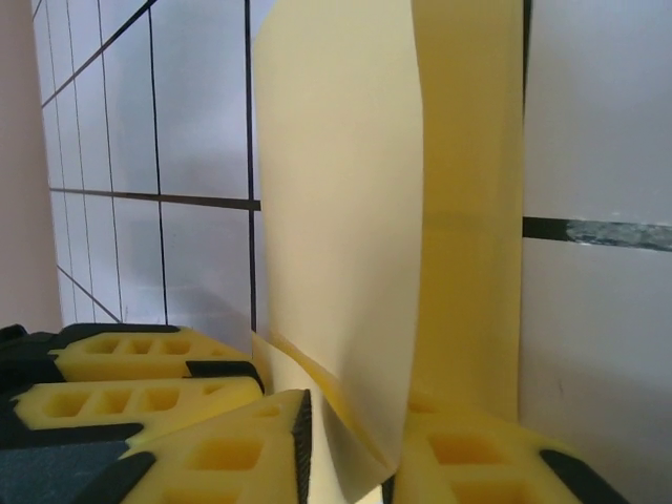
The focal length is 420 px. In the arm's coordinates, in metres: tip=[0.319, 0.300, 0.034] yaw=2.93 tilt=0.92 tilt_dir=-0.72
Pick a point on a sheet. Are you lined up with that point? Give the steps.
Sheet: pixel (347, 210)
Going straight down, the gripper lands at: (344, 409)
Gap right in the image ≈ -0.007 m
Gap up in the image ≈ 0.046 m
Image right, in the arm's axes = (cos(yaw), sin(yaw)) = (cos(2.93), sin(2.93)) = (-0.978, 0.210)
Image up, in the arm's axes = (-sin(yaw), cos(yaw)) = (-0.210, -0.978)
Move = gap right × image right + gap up × image up = -0.007 × (-0.978, 0.210) + 0.046 × (-0.210, -0.978) = (-0.003, -0.046) m
Goal = tip + move = (0.319, 0.300) + (-0.003, -0.046) = (0.316, 0.254) m
Distance to move = √((-0.003)² + (-0.046)²) = 0.046 m
Lined up (within 0.02 m)? 0.046 ≥ 0.02, so no
